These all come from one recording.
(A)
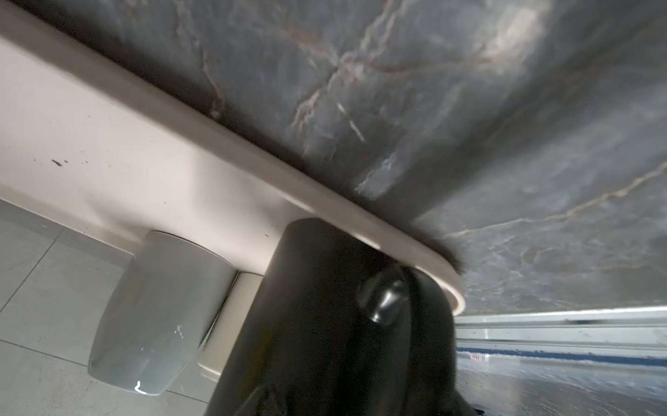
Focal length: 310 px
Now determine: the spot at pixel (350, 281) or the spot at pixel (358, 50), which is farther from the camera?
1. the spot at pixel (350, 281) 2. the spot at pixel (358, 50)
1
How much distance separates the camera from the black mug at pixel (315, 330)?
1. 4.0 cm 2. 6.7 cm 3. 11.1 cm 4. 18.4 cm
3
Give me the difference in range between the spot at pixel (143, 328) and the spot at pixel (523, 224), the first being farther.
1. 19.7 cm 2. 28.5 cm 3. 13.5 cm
3
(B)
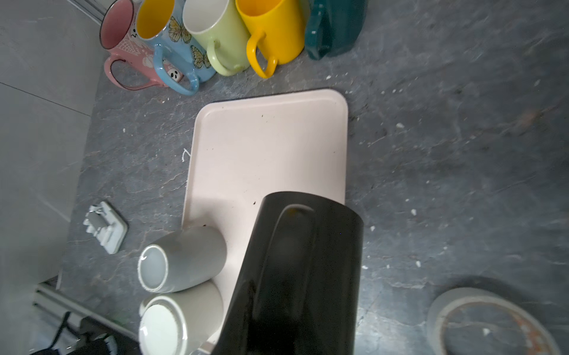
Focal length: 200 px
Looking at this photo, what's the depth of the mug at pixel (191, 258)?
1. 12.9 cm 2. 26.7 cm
2
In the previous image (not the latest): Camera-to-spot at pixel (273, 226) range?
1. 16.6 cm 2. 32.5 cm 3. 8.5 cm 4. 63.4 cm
1
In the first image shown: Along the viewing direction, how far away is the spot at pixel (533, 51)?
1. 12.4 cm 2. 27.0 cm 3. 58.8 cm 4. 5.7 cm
4
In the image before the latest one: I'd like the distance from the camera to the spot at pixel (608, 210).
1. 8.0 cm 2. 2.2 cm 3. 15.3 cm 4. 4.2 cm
1
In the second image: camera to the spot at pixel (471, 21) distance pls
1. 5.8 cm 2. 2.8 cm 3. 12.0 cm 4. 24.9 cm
4
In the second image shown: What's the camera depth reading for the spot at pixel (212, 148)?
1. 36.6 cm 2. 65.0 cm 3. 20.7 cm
1
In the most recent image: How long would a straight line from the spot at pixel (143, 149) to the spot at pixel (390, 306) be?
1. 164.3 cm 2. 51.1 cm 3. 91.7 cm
2
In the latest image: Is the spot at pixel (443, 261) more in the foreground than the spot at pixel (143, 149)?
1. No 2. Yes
2
